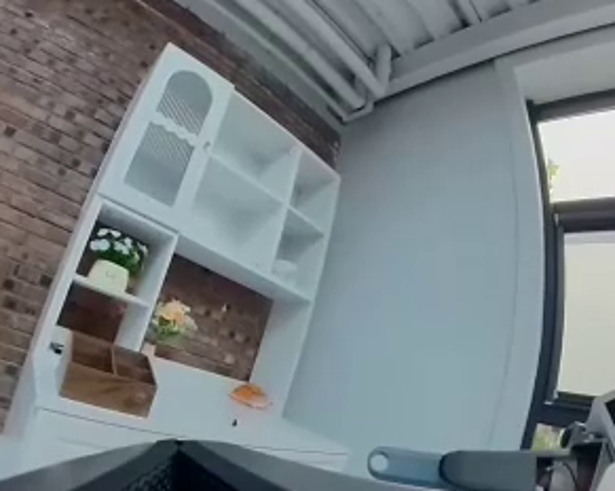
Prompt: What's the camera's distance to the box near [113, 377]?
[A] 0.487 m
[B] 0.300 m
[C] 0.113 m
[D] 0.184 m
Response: A

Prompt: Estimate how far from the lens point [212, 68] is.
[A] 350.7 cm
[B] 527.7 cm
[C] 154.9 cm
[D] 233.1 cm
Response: C

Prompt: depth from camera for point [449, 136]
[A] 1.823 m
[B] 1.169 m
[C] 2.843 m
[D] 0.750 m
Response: A

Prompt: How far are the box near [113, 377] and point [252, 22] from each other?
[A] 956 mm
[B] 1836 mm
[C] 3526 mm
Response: B

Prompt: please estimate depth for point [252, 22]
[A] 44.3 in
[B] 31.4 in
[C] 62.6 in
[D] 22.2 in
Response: C

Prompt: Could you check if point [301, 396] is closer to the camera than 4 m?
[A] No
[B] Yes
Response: B

